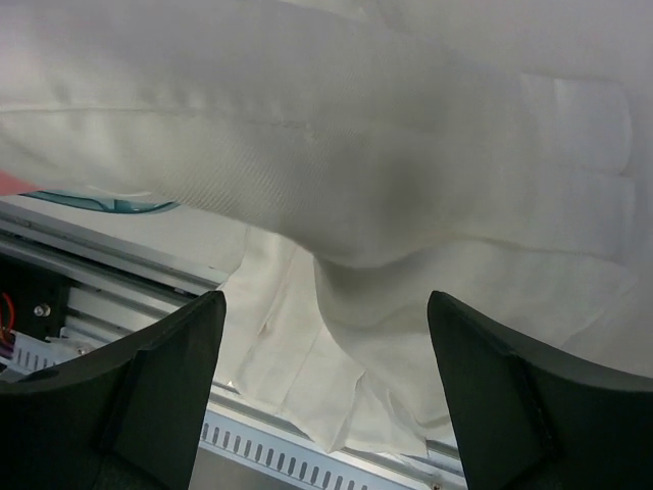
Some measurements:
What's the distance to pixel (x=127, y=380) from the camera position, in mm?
80mm.
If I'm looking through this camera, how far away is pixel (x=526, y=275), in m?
0.290m.
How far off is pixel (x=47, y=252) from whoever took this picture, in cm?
40.1cm.
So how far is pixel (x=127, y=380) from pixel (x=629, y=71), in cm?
34.5cm.
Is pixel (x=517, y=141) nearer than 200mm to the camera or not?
No.
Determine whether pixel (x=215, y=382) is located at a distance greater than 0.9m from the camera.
No.
